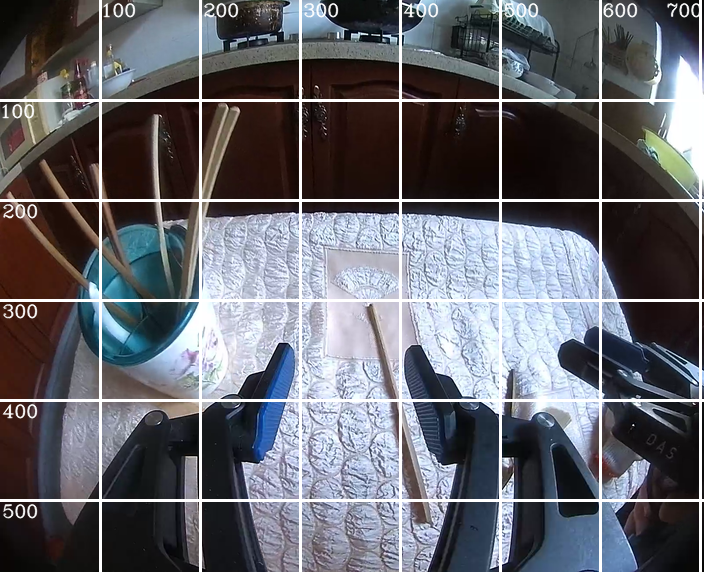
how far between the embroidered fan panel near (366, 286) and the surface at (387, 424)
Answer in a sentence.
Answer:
That's roughly 16.1 centimeters.
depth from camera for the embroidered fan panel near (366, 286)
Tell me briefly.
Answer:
Close to 32.3 centimeters.
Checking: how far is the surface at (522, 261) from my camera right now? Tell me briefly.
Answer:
Close to 33.2 centimeters.
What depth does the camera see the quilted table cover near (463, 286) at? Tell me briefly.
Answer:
About 32.7 centimeters from the camera.
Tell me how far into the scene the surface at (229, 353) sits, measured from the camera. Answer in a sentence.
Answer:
It's roughly 27.1 centimeters from the lens.
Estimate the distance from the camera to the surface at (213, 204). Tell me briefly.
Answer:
76.5 centimeters.
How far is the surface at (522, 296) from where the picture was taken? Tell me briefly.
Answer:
Somewhere near 32.2 centimeters.
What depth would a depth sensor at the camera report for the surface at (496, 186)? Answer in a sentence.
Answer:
I'd say 82.2 centimeters.
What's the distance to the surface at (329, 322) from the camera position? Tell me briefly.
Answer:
Roughly 29.6 centimeters.
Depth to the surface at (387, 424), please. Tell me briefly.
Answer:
Depth: 22.8 centimeters.
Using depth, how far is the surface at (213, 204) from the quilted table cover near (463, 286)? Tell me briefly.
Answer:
Estimated: 77.4 centimeters.
